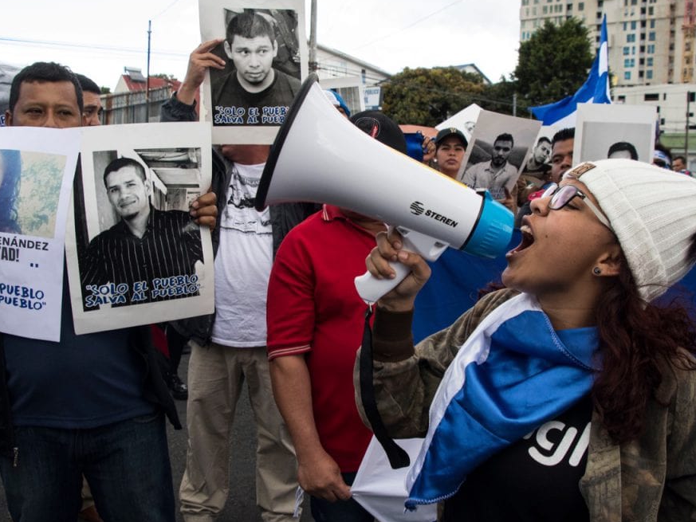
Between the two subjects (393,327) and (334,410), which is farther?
(334,410)

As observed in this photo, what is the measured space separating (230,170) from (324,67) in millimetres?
67366

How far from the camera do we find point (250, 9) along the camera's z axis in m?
2.31

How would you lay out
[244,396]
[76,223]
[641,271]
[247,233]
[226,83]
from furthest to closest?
[244,396] > [247,233] > [226,83] > [76,223] > [641,271]

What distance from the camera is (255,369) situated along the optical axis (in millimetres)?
2951

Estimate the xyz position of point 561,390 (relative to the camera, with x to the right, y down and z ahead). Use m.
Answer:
(0.44, 0.27, 1.32)

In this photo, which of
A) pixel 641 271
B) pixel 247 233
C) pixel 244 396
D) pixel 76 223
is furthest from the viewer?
pixel 244 396

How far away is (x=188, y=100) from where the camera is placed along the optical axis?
2.53 metres

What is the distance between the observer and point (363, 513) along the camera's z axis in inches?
78.5

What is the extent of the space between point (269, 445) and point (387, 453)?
1488 millimetres

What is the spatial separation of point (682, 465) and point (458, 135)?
4345 millimetres

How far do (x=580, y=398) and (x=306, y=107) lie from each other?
2.87 ft

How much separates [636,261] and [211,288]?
1.18m

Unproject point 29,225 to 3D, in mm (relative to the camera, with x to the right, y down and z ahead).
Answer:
(-900, -99, 1743)

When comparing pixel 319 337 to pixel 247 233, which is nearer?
pixel 319 337

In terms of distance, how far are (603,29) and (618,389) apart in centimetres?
549

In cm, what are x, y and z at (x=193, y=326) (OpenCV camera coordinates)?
(-71, 30, 284)

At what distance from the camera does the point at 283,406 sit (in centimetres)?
192

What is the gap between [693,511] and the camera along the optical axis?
1299 mm

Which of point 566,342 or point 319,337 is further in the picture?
point 319,337

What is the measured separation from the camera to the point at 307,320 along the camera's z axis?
1923mm

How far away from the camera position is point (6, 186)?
1751mm

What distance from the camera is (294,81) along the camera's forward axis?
7.67 ft
